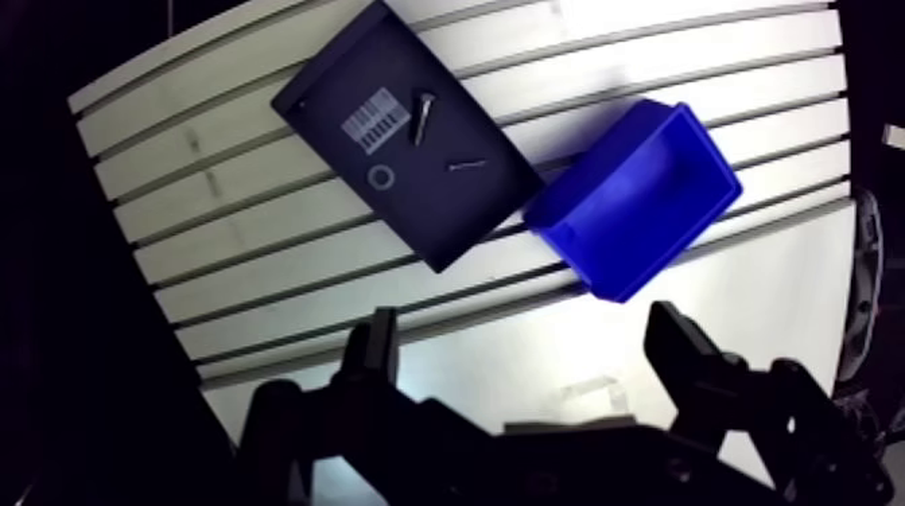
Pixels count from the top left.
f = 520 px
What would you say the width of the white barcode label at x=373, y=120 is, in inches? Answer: 2.0
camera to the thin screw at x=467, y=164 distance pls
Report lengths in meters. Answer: 0.441
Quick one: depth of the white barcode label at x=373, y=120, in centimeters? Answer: 42.8
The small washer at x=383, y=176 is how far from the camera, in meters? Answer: 0.447
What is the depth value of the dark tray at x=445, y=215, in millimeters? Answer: 462
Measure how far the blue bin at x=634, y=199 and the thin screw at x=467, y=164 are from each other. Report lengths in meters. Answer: 0.166
